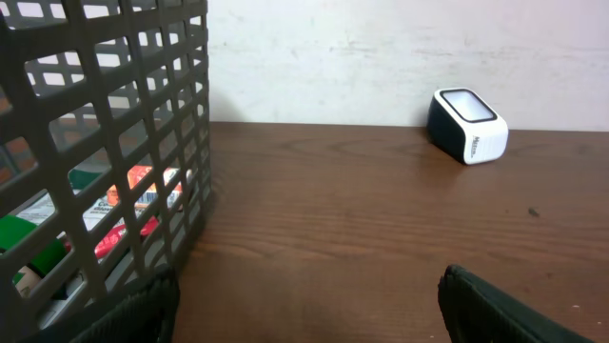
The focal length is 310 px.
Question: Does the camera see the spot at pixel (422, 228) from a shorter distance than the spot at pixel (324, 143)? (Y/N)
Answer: Y

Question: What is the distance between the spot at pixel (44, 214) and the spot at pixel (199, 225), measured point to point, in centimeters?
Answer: Roughly 15.1 cm.

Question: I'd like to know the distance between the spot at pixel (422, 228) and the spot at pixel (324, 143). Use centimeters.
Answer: 23.9 cm

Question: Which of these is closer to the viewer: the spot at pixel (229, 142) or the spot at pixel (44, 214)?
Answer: That's the spot at pixel (44, 214).

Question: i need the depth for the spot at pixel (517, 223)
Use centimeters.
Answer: Close to 36.9 cm.

